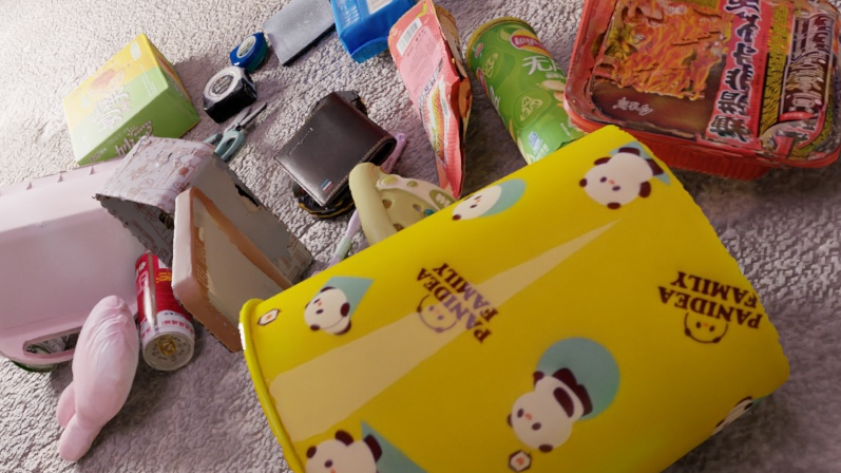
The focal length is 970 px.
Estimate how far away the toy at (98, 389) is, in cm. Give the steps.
Opposite edges: (123, 299), (70, 463)
True size ≈ 16.8 cm
Size in the image = sqrt((123 - 70)^2 + (463 - 299)^2) = 172 px
Depth = focal length * true size / size in the image = 970 * 16.8 / 172 = 94.7 cm
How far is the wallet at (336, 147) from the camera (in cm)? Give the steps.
Opposite edges: (366, 112), (297, 202)
True size ≈ 11.2 cm
Size in the image = sqrt((366 - 297)^2 + (202 - 112)^2) = 113 px
Depth = focal length * true size / size in the image = 970 * 11.2 / 113 = 96.1 cm
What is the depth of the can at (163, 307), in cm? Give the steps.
Opposite edges: (150, 252), (167, 371)
True size ≈ 12.2 cm
Size in the image = sqrt((167 - 150)^2 + (371 - 252)^2) = 120 px
Depth = focal length * true size / size in the image = 970 * 12.2 / 120 = 98.6 cm
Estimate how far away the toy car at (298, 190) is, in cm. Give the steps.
Opposite edges: (346, 90), (313, 218)
True size ≈ 13.6 cm
Size in the image = sqrt((346 - 313)^2 + (218 - 90)^2) = 132 px
Depth = focal length * true size / size in the image = 970 * 13.6 / 132 = 99.9 cm
